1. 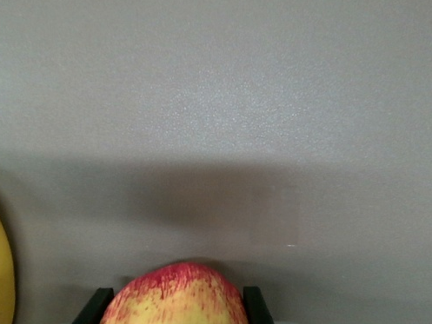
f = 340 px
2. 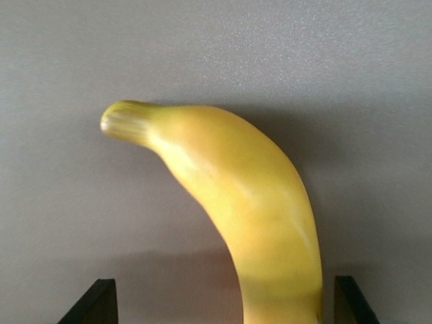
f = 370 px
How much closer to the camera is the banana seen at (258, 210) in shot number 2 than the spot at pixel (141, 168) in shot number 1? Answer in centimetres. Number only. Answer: 3.3
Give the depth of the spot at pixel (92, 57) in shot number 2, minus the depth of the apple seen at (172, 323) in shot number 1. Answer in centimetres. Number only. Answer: 5.4
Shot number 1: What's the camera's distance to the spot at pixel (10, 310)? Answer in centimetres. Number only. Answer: 16.0
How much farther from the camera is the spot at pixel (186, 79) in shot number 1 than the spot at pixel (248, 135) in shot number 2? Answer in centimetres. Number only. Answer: 2.4
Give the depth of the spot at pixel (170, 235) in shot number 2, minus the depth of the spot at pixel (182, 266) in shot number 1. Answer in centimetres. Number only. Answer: 3.8
